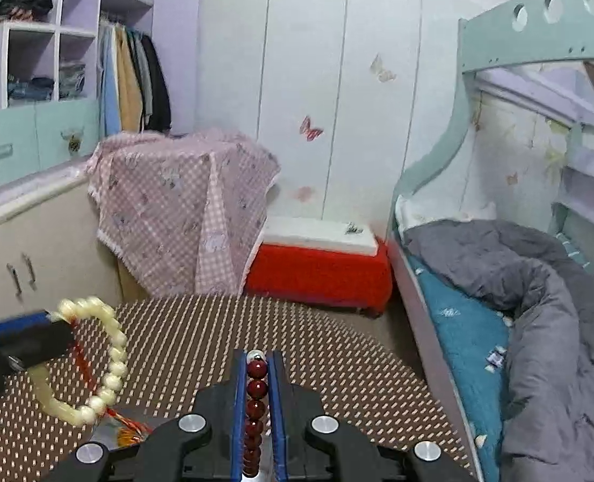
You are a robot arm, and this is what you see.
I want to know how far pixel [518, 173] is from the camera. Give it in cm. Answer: 159.0 centimetres
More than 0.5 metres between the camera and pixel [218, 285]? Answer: Yes
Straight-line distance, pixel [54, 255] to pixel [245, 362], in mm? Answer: 1043 millimetres
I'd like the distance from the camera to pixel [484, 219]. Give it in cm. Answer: 164.3 centimetres
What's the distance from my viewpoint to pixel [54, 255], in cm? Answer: 84.2 centimetres
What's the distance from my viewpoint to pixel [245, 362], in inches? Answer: 4.2 inches
